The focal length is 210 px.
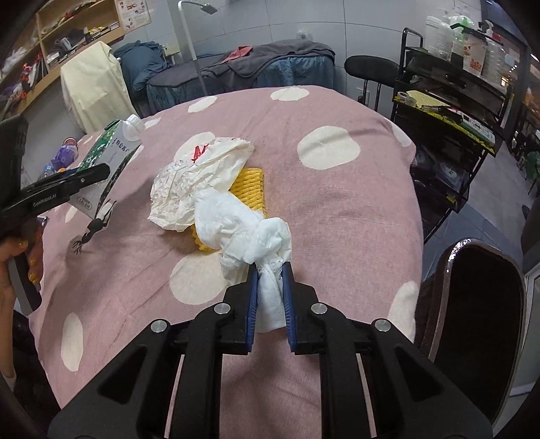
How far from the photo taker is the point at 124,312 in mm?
139

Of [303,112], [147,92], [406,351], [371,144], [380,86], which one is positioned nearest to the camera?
[406,351]

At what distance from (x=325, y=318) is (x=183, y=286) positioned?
0.485ft

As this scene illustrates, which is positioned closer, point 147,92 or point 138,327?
point 138,327

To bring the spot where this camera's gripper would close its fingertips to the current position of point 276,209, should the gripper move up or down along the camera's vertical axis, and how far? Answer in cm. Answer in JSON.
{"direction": "up", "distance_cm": 4.5}

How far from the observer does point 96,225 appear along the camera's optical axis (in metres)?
0.220

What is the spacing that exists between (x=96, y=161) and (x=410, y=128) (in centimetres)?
80.0

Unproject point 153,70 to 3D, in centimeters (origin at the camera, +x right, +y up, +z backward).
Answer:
(-120.2, 151.8, -147.4)

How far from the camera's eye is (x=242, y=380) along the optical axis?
9.7 centimetres

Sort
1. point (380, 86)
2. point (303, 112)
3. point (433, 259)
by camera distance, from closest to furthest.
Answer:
point (303, 112), point (380, 86), point (433, 259)

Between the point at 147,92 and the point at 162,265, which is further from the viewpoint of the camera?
the point at 147,92

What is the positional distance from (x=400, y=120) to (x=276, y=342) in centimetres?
73.5

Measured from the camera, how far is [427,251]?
82.8cm

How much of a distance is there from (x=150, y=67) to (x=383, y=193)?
2462mm

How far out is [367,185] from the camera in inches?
6.97

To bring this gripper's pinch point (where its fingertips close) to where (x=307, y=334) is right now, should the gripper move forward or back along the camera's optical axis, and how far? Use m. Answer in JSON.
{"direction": "back", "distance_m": 0.063}

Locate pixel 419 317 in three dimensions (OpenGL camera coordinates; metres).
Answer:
(0.176, -0.117, -0.178)

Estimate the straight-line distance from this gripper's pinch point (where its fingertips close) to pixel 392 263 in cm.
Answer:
9.0

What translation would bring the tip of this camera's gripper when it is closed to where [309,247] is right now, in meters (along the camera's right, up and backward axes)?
(0.029, 0.014, -0.031)

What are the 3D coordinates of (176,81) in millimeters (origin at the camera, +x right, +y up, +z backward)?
(-593, 862, -1005)

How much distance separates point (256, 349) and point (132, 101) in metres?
2.313

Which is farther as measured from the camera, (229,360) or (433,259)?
(433,259)

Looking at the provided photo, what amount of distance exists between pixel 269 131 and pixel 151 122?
43.0 cm

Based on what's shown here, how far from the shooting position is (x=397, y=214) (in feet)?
0.521

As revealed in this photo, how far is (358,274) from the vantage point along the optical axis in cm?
13.2

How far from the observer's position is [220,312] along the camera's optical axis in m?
0.073

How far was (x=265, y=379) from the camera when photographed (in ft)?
0.315
